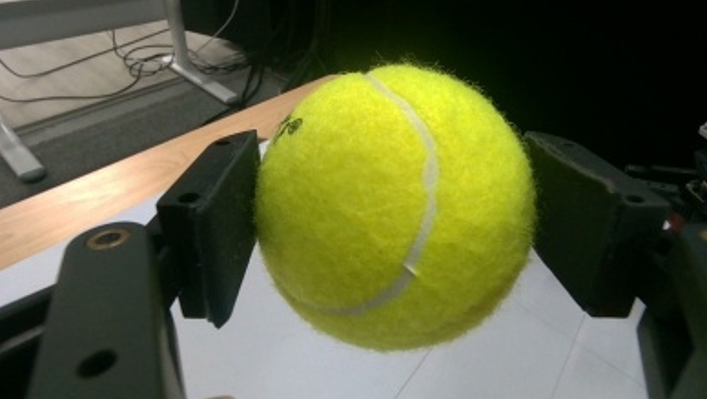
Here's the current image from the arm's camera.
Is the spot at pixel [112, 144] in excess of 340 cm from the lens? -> nope
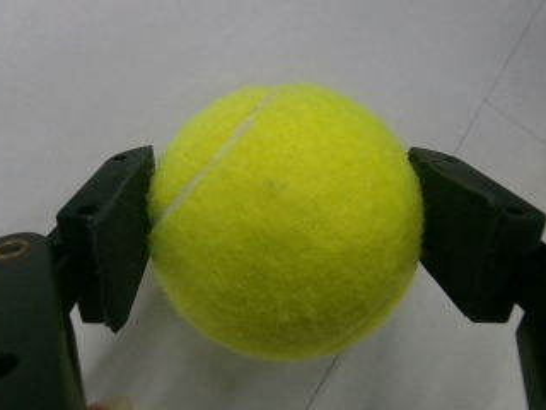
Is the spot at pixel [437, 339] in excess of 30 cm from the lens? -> nope
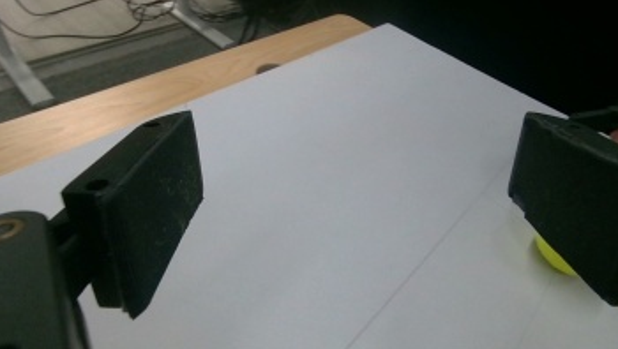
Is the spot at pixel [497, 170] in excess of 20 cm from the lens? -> yep
